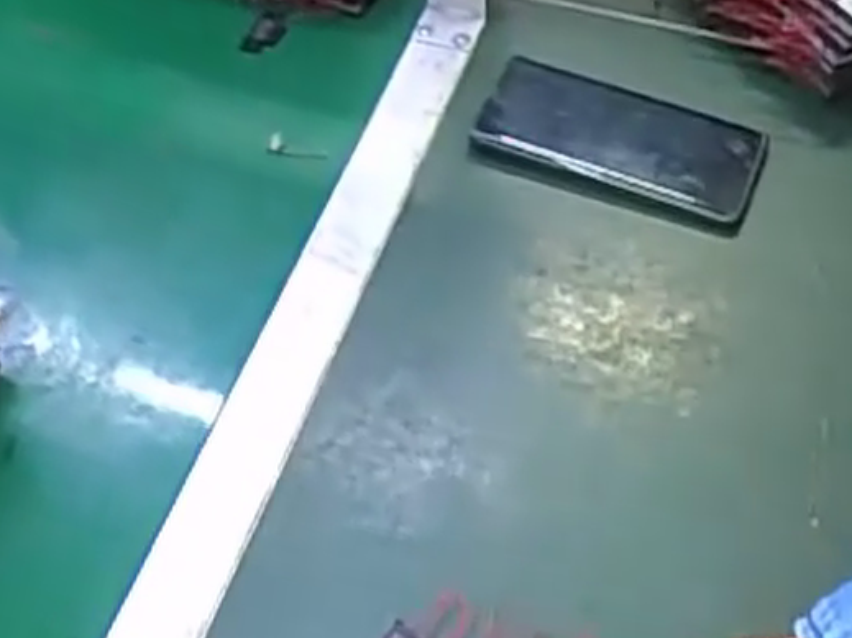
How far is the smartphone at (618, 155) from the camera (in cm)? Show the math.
Opposite edges: (487, 97), (755, 188)
Actual size across the view: about 16.5 cm
Apparent size = sqrt((755 - 487)^2 + (188 - 97)^2) = 283 px
Focal length: about 1260 px
Depth = focal length * actual size / apparent size = 1260 * 16.5 / 283 = 73.5 cm
